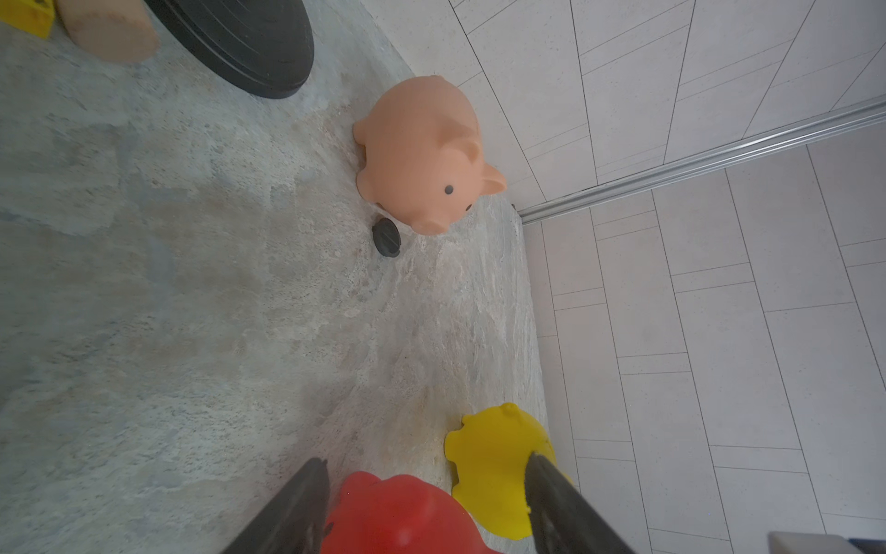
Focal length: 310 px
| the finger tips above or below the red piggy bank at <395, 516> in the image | above |
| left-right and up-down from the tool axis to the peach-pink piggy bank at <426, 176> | left by 0.3 centimetres, then up by 5.5 centimetres |
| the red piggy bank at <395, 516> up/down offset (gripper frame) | down by 6.6 centimetres |
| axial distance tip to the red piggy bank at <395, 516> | 2.3 centimetres |
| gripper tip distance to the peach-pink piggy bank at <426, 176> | 18.8 centimetres |
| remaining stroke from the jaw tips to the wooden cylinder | 9.1 centimetres |
